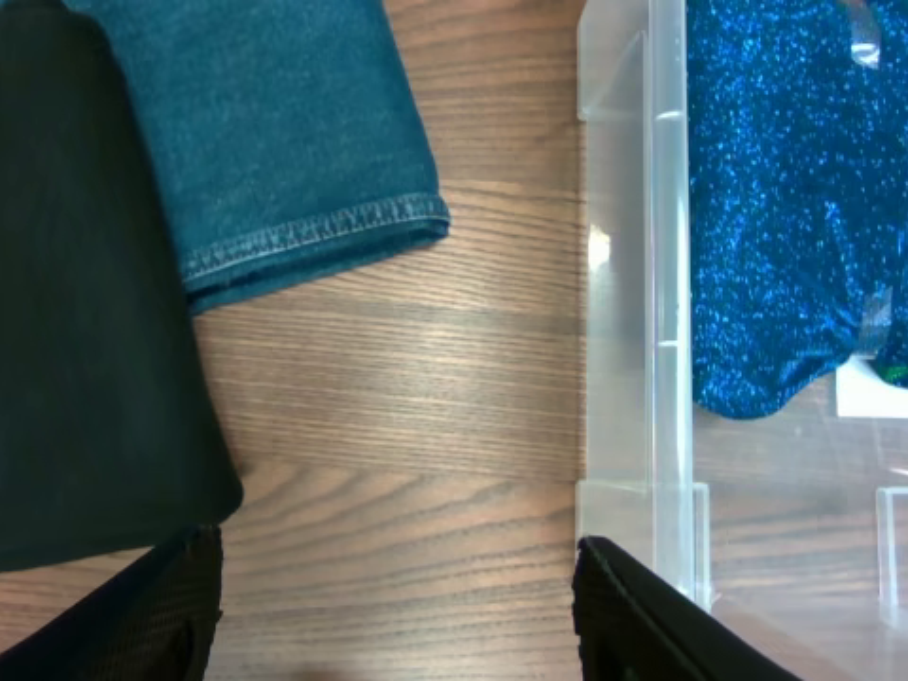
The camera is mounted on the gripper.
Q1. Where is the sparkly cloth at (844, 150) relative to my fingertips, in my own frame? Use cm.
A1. 23.8 centimetres to the right, 2.2 centimetres up, 26.5 centimetres forward

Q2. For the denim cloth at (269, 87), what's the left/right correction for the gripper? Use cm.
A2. 5.9 centimetres to the left

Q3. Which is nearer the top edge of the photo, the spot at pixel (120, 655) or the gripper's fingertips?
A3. the gripper's fingertips

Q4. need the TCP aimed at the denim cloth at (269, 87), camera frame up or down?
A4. up

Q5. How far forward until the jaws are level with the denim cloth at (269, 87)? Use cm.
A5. 23.6 centimetres

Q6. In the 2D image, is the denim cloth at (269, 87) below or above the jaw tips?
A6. above

